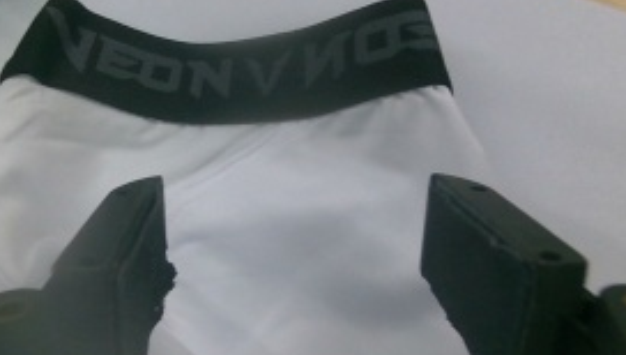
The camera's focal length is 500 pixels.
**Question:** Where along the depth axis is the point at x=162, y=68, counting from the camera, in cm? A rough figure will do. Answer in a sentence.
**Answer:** Measured from the camera, the point at x=162, y=68 is 20 cm away.

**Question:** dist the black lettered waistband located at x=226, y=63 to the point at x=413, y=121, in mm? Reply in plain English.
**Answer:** Straight-line distance, the black lettered waistband located at x=226, y=63 to the point at x=413, y=121: 77 mm.

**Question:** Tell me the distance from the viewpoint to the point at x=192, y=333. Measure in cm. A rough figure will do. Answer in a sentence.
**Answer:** Seen from the camera, the point at x=192, y=333 lies at a depth of 15 cm.

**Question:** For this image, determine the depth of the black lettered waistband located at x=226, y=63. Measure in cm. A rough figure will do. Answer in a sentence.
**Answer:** Looking through the camera, the black lettered waistband located at x=226, y=63 is about 20 cm away.

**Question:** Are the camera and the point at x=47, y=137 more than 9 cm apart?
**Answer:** Yes.

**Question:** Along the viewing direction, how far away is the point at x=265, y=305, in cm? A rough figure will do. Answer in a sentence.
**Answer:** From the viewpoint of this photo, the point at x=265, y=305 is 15 cm away.

